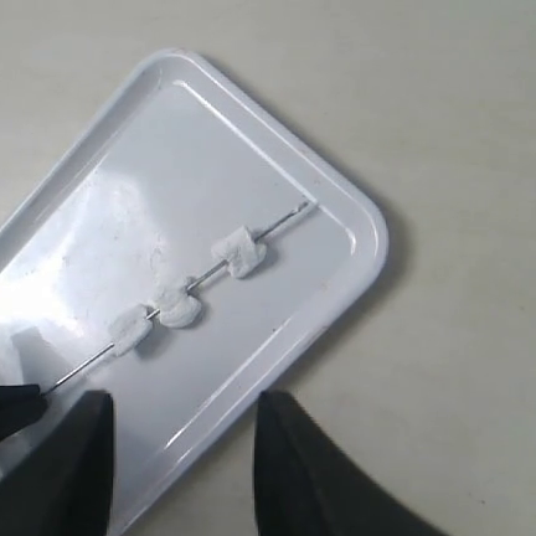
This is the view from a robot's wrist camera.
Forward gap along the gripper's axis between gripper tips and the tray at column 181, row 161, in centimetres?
Looks like 25.5 centimetres.
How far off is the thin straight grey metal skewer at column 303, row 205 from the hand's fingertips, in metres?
Distance is 0.221 metres.
